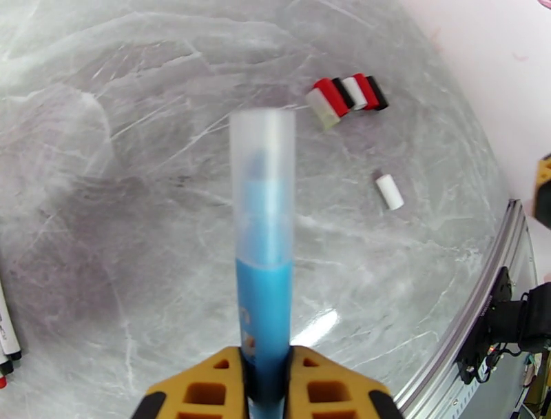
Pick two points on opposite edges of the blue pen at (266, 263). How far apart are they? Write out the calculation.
Physical size: about 1.3 cm
Edges: (236, 263), (292, 263)
Apparent size = 292 - 236 = 56 px
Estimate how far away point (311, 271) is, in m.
0.215
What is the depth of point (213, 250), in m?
0.191
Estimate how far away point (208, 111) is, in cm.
20.6
